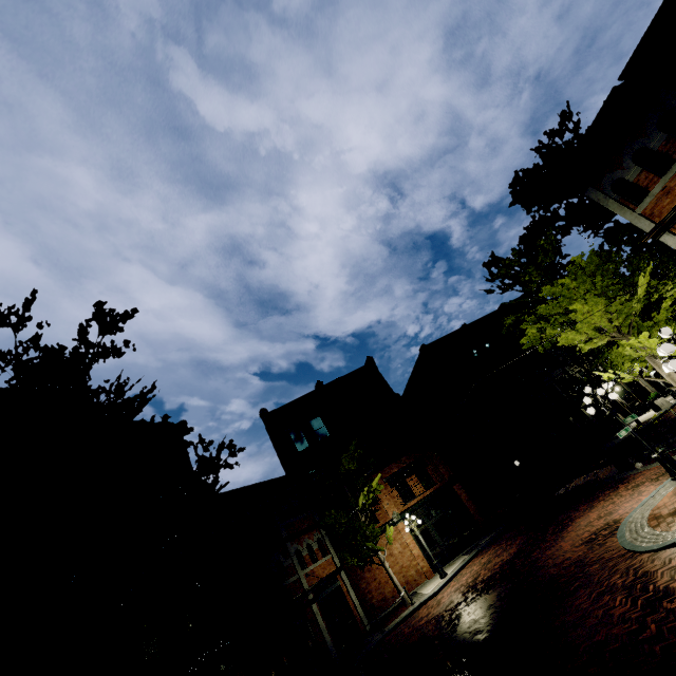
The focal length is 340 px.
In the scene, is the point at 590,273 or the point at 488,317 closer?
the point at 590,273

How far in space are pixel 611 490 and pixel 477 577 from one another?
23.6 feet

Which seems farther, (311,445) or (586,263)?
(311,445)

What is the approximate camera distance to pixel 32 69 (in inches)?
3088

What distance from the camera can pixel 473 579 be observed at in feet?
52.3

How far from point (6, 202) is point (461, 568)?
109254mm

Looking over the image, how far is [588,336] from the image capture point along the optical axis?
1269 centimetres

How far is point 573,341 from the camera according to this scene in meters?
13.0

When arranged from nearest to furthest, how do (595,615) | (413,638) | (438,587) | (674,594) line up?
1. (674,594)
2. (595,615)
3. (413,638)
4. (438,587)

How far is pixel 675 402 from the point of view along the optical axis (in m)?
24.0

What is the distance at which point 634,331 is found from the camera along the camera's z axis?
43.3ft

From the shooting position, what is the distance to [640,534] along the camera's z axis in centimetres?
944

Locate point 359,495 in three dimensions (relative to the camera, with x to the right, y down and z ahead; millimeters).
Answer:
(1292, 9424, 20172)

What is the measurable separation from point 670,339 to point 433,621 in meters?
13.8

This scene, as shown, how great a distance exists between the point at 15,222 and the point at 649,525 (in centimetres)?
11212

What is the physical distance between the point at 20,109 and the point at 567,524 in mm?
120505

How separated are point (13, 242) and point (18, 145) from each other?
22.7 meters

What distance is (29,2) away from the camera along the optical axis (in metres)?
75.6

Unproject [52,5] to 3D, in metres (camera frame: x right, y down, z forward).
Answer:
(-66.67, -77.52, 78.88)

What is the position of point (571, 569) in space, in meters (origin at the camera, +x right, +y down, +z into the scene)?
(7.16, 7.10, 10.34)

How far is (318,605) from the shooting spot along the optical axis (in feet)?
61.6

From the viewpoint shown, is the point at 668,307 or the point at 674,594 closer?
the point at 674,594

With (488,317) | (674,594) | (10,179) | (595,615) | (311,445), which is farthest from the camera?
(10,179)
